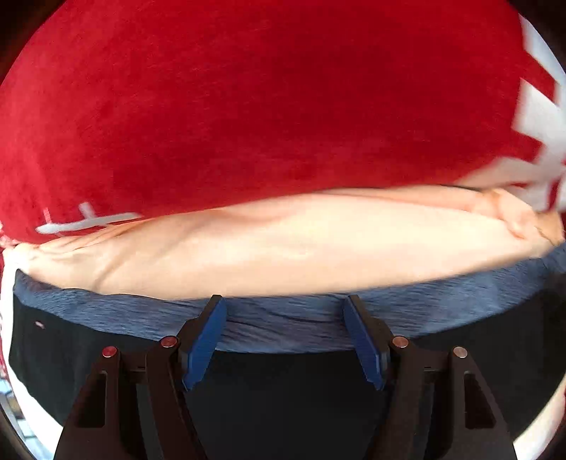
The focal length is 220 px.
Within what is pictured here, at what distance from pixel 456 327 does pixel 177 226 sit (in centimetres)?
18.3

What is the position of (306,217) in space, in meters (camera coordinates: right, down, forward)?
(0.011, -0.011, 0.108)

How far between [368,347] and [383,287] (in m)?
0.04

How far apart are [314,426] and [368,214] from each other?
0.385 ft

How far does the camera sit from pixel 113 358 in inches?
2.23

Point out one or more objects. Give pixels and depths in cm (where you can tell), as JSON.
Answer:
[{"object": "heathered blue waistband", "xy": [283, 318], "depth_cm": 11.1}, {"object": "pale peach cloth", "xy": [283, 248]}]

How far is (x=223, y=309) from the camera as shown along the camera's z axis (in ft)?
0.36

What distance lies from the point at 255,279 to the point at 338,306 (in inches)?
1.82

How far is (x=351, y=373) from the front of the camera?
0.10 meters

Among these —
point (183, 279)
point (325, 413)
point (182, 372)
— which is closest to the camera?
point (182, 372)

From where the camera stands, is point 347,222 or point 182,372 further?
point 347,222

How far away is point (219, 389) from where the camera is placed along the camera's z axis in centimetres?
10.0

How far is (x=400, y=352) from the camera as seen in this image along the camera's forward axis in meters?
0.06

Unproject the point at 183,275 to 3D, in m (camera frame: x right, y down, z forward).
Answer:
(-0.058, 0.020, 0.116)

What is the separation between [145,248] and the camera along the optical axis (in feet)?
0.38

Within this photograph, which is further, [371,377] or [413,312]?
[413,312]

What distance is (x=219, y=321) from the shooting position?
0.10m

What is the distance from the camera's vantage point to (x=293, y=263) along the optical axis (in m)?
0.11
